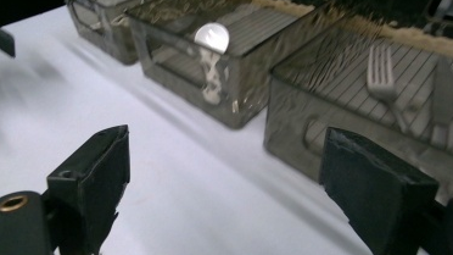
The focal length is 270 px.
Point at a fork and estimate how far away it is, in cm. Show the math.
Pixel: (381, 71)
Endpoints: (370, 93), (395, 87)
Size in the image = √((395 − 370)² + (93 − 87)²) = 26 px
Physical size ≈ 2.5 cm
Depth = focal length × physical size / size in the image = 270 × 2.5 / 26 = 26.0 cm
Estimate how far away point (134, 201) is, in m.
0.199
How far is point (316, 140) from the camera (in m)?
0.173
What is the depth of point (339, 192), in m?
0.087
